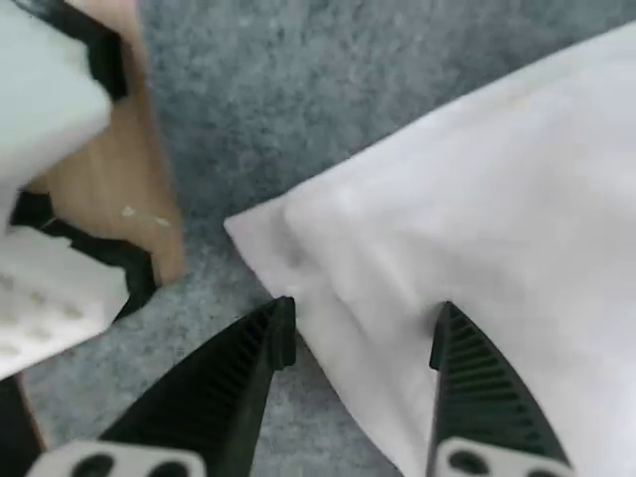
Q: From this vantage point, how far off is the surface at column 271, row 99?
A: 10.0 cm
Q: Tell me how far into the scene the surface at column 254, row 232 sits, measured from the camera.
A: 11.6 cm
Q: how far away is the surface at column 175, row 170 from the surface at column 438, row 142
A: 6.3 cm
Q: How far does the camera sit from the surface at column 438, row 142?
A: 10.5 cm
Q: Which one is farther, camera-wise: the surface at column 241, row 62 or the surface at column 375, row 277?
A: The surface at column 375, row 277
